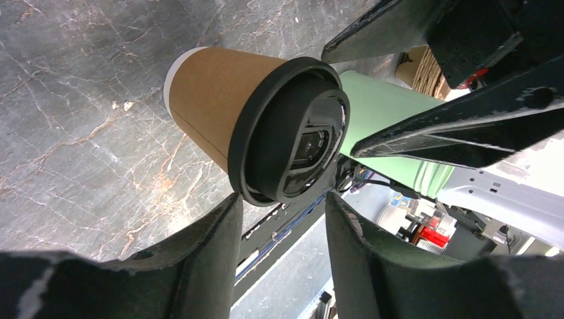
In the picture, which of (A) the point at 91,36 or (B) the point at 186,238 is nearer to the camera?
(B) the point at 186,238

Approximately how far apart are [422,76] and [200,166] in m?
0.375

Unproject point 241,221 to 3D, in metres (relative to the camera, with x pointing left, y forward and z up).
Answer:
(0.021, 0.131, -0.028)

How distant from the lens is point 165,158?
8.53 inches

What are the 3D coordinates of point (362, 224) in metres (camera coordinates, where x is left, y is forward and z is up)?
(-0.026, 0.096, -0.022)

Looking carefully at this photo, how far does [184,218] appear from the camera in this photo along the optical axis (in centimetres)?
26.0

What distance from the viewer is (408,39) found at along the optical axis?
0.180m

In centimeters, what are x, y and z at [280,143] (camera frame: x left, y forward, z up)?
(0.3, 13.0, 0.7)

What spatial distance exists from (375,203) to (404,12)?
0.702 m

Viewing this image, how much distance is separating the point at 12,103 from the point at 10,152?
0.026m

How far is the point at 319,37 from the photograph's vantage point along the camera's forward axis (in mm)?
294

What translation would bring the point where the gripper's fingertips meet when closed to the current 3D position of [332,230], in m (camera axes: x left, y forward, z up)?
(-0.021, -0.034, -0.010)

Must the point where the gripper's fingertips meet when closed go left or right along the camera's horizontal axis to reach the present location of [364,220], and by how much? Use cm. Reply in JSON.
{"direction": "right", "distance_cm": 2.9}

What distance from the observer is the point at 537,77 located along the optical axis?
111mm

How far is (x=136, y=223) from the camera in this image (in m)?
0.222

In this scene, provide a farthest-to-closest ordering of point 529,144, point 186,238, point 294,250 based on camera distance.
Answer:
1. point 294,250
2. point 529,144
3. point 186,238

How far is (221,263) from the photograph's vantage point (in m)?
0.094

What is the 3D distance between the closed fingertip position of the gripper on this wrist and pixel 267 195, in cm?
0.8

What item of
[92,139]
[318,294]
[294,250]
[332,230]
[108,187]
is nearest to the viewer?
[332,230]

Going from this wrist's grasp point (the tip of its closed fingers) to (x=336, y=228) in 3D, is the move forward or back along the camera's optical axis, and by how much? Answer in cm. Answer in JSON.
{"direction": "back", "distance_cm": 4.3}

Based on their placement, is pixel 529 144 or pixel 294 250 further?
pixel 294 250

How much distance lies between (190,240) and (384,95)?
0.291m

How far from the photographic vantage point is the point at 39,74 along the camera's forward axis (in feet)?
0.456

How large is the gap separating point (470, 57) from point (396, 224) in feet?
2.724

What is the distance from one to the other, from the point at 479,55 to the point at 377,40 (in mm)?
57

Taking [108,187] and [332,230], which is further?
[108,187]

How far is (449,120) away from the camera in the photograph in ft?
0.427
